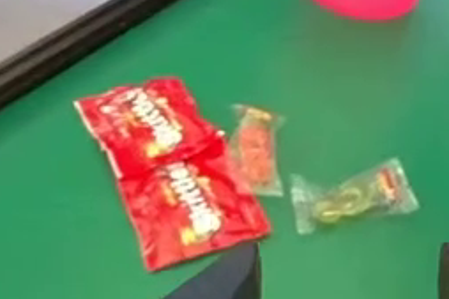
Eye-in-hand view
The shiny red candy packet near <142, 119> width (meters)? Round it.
0.07 meters
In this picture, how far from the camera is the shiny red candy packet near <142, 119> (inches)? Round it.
15 inches
